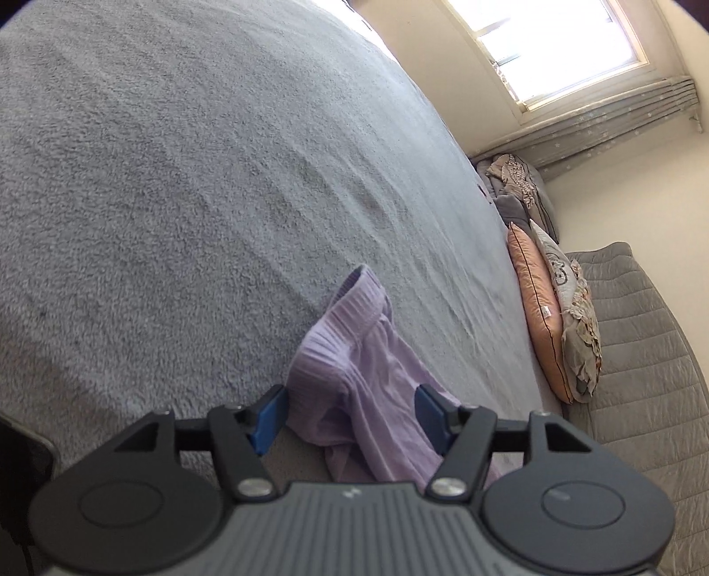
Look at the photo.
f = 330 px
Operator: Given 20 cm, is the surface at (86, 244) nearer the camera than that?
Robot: Yes
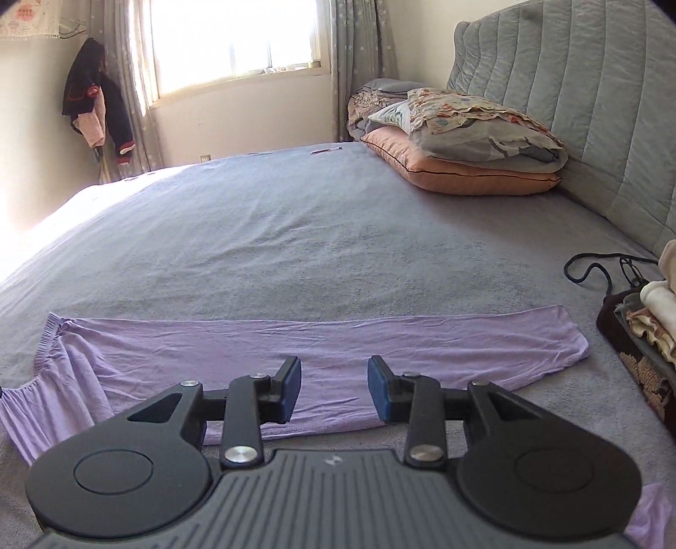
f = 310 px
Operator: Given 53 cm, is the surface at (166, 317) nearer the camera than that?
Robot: Yes
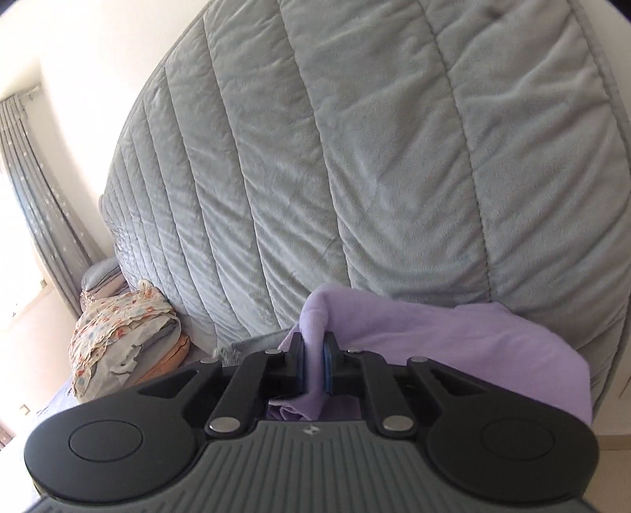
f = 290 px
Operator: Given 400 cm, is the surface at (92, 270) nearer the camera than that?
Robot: Yes
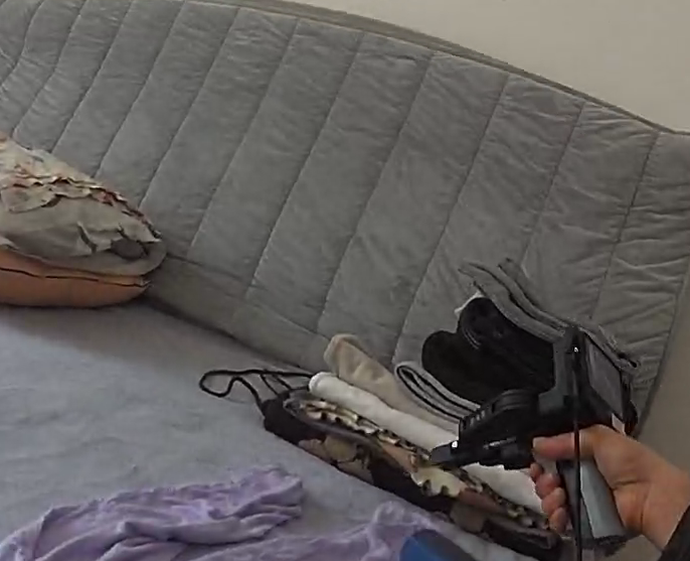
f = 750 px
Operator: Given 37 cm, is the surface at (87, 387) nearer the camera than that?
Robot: No
